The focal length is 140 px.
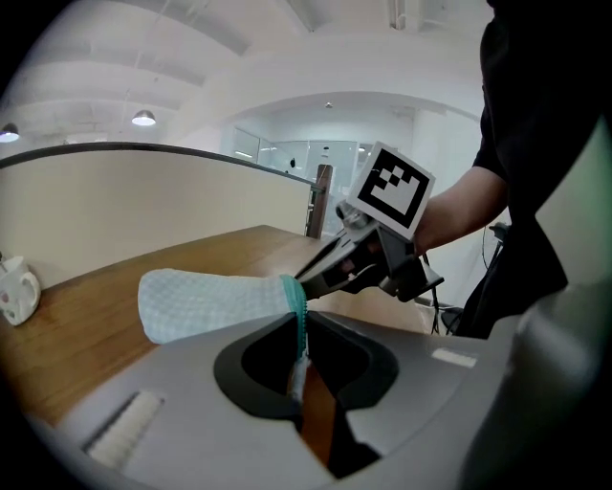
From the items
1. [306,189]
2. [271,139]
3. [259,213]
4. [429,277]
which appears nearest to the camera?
[429,277]

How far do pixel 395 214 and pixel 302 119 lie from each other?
4.260m

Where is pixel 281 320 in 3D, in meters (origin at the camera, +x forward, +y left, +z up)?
(0.092, 0.015, -0.053)

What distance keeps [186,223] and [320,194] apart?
4.615 ft

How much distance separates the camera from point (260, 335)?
0.072 meters

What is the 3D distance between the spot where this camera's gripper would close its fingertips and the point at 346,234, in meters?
0.092

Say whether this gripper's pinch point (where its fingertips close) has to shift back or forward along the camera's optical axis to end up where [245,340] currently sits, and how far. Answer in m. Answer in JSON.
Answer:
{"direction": "back", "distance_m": 0.044}

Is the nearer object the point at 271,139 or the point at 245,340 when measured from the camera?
the point at 245,340

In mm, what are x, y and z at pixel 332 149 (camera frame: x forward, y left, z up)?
(3140, -704, 2287)

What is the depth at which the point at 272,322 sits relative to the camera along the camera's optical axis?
8.8cm

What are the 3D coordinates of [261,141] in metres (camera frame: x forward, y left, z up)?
(3.350, 1.136, 2.761)

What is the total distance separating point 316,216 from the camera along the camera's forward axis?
1619 millimetres

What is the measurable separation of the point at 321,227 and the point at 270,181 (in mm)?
1174

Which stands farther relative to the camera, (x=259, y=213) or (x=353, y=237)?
(x=259, y=213)

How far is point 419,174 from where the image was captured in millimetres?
98

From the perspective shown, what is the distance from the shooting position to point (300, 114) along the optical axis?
2.953m

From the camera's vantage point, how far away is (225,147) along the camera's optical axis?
8.769 ft

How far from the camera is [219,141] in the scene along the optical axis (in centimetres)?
252.0

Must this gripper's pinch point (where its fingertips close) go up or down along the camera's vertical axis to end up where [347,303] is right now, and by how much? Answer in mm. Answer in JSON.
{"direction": "down", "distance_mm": 55}

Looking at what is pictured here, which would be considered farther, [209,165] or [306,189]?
[306,189]

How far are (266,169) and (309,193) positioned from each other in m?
0.522

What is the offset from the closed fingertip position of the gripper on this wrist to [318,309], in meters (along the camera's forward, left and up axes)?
(0.109, -0.017, -0.054)

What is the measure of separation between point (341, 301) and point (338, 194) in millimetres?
3495

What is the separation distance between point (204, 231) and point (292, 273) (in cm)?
32.5

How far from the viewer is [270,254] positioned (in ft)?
1.273

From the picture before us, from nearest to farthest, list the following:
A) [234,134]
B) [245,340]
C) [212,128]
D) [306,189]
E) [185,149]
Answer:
[245,340]
[185,149]
[306,189]
[212,128]
[234,134]

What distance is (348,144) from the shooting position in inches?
116.47
